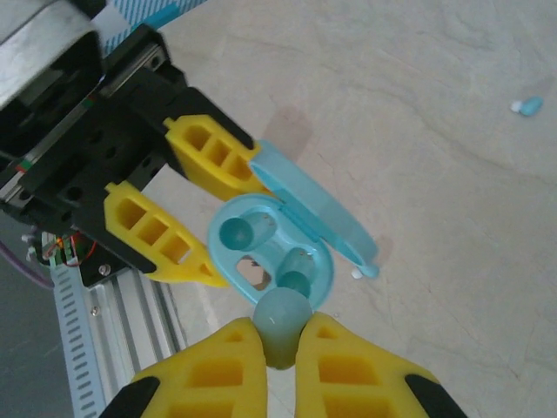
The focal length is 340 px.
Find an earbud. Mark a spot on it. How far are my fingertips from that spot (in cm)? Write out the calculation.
Where the fingertips would meet: at (279, 339), depth ≈ 9.3 cm
Earbud: at (281, 321), depth ≈ 8.1 cm
Forward = object depth − fingertip depth = 8.1 − 9.3 = -1.2 cm
Right of the fingertips ≈ 0.0 cm
Down from the fingertips ≈ -0.8 cm
Straight-line distance = √(forward² + right² + down²) = √((-1.2)² + 0.0² + (-0.8)²) = 1.4 cm
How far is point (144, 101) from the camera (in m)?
0.141
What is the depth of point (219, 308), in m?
0.377
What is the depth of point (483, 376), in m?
0.301
